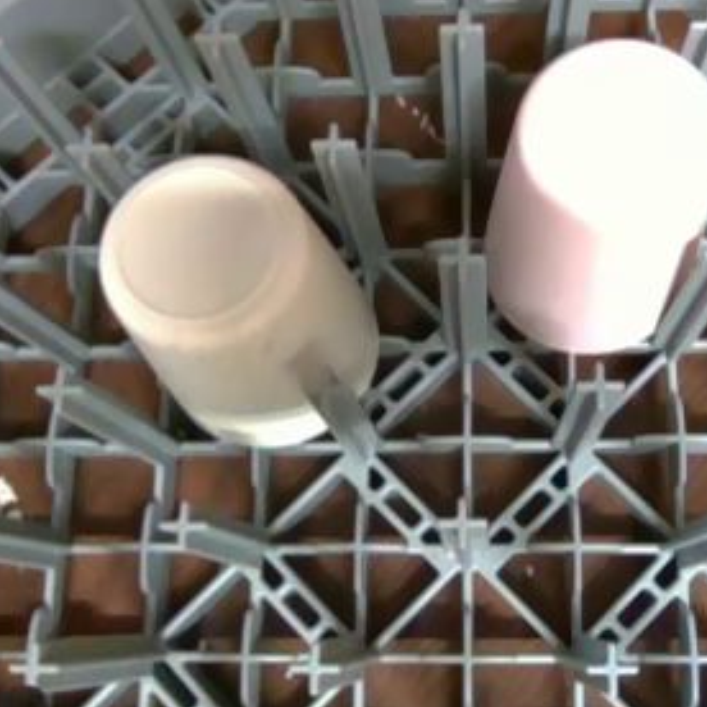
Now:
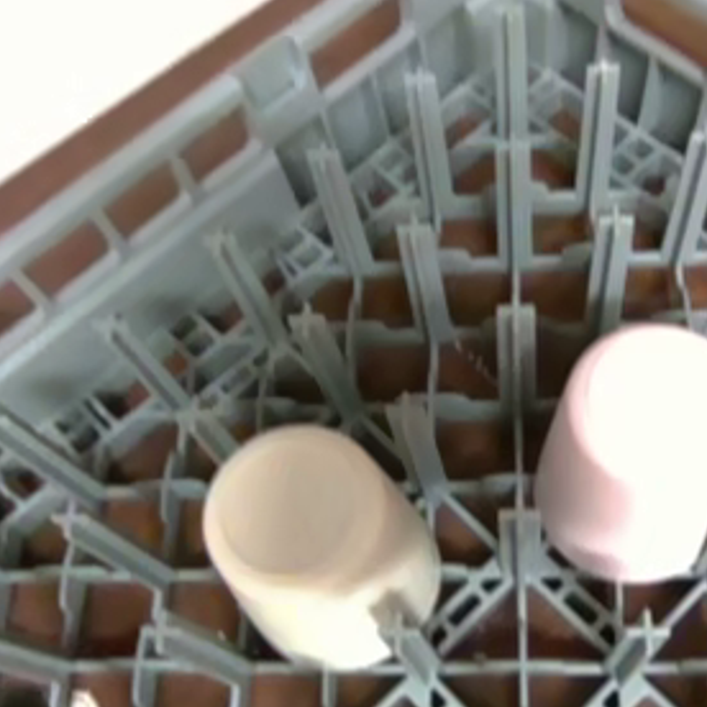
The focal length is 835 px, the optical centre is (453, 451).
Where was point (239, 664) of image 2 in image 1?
[162, 443]
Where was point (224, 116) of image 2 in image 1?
out of view
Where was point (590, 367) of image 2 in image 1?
[545, 80]
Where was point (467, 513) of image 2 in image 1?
[408, 283]
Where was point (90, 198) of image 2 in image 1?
out of view
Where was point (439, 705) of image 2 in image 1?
[377, 484]
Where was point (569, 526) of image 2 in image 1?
[519, 285]
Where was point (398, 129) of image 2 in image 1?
out of view
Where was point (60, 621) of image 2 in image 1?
out of view
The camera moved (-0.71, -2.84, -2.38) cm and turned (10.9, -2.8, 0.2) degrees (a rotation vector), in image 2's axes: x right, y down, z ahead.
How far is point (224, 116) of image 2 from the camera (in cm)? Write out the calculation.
Same point in image 1: out of view, so can't triangulate
Estimated depth ≈ 34.7 cm
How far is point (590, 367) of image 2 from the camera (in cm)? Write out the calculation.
Same point in image 1: (545, 80)
Lens distortion: small
Corrected for the turn = (545, 80) rotated by (-10.9, 2.8, -0.2) degrees = (579, 255)
Disparity in y = 255 - 367 = -112 px
Pixels from centre = 255 - 451 = -196 px
Depth = (focal length × move down - pixels from centre × move ahead) / disparity = (835 × (-2.84) - (-196) × (-2.38)) / (-112) = (-2371.4 - 466.48) / (-112) = -2837.88 / (-112) = 25.3 cm
